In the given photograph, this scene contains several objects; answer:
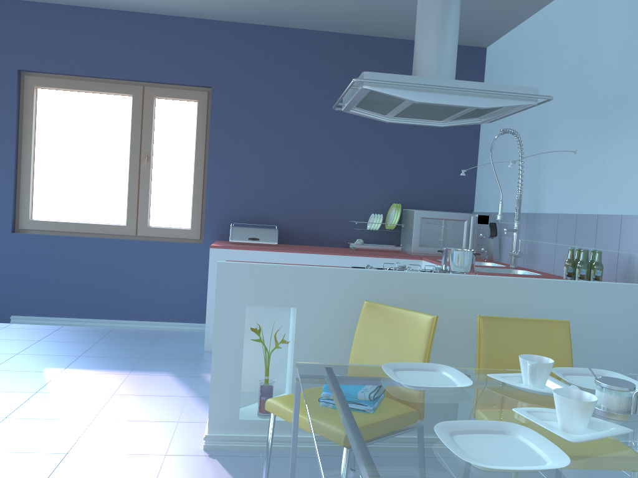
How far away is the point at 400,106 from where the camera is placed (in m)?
2.62

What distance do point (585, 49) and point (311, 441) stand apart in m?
2.64

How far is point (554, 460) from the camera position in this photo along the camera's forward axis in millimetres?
1028

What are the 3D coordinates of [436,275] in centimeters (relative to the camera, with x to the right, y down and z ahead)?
(51, 16, 242)

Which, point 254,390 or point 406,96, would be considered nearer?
point 406,96

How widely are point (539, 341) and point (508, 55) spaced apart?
2900 millimetres

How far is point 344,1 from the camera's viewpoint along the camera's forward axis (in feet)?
12.5

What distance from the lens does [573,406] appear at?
46.3 inches

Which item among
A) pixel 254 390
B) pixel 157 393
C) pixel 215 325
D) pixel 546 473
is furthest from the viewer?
pixel 157 393

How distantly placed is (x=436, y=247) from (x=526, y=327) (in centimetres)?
230

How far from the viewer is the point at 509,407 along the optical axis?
4.44 ft

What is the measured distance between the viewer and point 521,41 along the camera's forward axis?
3.99 meters

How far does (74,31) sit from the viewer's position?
14.0 feet

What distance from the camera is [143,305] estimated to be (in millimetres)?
4450

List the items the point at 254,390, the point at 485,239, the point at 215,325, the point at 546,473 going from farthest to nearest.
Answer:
the point at 485,239, the point at 254,390, the point at 215,325, the point at 546,473

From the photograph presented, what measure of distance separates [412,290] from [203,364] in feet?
5.73

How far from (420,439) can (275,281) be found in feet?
4.27

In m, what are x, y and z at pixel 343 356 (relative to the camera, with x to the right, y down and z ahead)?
(0.11, 0.51, 2.39)

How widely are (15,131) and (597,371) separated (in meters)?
4.30

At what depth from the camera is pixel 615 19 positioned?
2926 mm

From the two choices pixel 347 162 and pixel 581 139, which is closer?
pixel 581 139

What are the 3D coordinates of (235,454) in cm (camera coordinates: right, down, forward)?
(-35, 90, 232)
